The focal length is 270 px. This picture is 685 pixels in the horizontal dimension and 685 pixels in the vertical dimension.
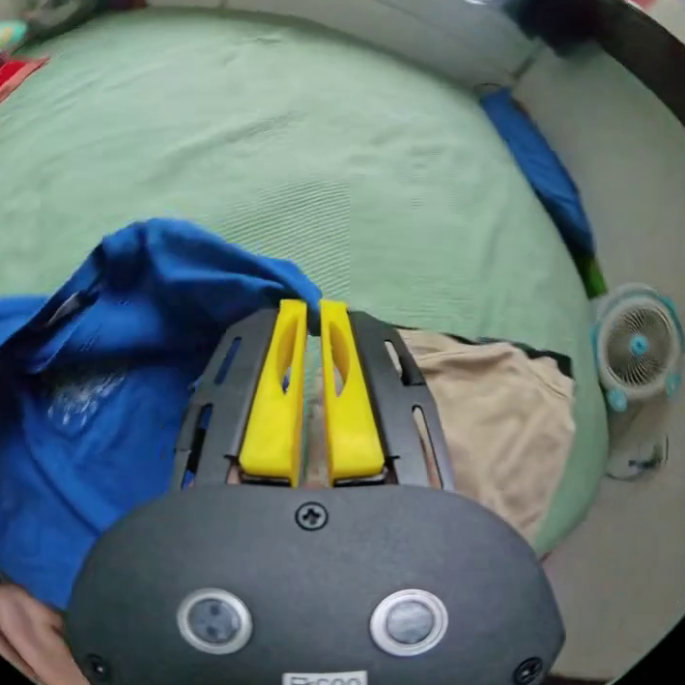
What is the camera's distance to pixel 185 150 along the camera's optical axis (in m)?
0.306

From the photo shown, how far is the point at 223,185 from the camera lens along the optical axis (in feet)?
1.036

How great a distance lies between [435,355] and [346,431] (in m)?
0.193

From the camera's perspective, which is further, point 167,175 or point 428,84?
point 428,84

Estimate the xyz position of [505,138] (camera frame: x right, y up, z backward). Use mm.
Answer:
(645, 746, -738)

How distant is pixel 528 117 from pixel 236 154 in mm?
1212

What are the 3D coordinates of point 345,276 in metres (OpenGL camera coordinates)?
(0.004, 0.087, -0.350)

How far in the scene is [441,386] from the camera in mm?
238

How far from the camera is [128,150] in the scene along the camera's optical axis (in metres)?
0.268

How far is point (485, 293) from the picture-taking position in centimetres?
44.7

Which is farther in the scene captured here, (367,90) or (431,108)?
(431,108)

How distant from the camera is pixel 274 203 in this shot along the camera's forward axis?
1.110 ft

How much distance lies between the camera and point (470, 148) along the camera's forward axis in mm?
611

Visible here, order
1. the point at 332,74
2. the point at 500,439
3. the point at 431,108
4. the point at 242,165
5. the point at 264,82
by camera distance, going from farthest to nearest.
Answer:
the point at 431,108, the point at 332,74, the point at 264,82, the point at 242,165, the point at 500,439

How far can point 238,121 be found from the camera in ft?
1.166

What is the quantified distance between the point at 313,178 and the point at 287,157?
60 millimetres

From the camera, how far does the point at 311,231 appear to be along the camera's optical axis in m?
0.349

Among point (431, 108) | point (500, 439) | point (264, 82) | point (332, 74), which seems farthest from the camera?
point (431, 108)

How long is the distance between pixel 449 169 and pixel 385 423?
666 mm

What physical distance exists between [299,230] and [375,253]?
0.114 meters

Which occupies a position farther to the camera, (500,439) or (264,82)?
(264,82)

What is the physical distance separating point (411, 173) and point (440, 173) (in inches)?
3.79

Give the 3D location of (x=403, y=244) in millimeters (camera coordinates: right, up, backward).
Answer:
(98, 152, -404)
